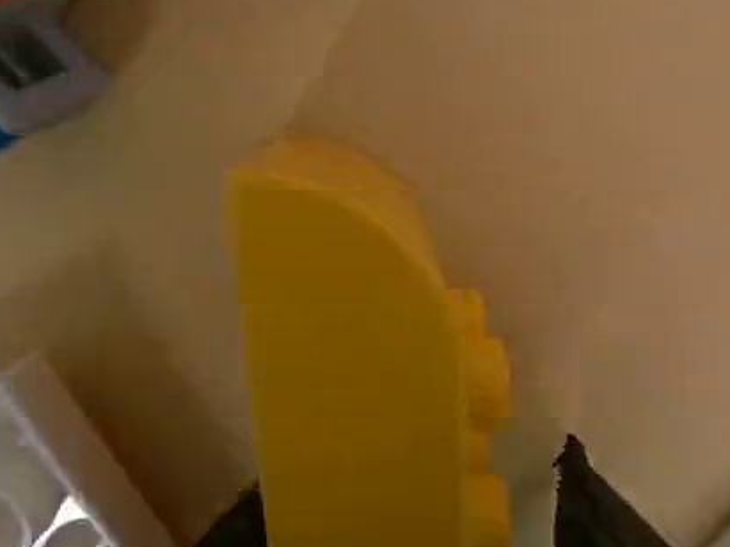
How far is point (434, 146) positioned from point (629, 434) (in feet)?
0.165

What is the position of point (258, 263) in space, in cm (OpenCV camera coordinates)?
(-1.0, -0.1, 6.4)

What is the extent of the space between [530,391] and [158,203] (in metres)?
0.056

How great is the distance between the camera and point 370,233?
63mm

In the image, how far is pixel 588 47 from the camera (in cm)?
8.2

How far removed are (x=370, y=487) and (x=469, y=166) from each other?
4.1cm

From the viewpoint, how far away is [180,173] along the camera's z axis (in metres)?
0.090

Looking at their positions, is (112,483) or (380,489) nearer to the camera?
(380,489)

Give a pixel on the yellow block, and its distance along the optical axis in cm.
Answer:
[345, 405], 6.8 cm

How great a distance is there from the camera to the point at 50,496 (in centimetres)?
9.0

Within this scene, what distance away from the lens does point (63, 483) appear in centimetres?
9.0

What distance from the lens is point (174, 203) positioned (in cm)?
9.1

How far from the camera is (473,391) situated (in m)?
0.071

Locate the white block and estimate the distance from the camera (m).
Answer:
(100,462), 0.096 m

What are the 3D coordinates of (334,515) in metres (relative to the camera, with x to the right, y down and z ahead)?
(-0.003, 0.025, 0.072)

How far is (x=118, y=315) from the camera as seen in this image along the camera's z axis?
3.76 inches

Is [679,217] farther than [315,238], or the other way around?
[679,217]
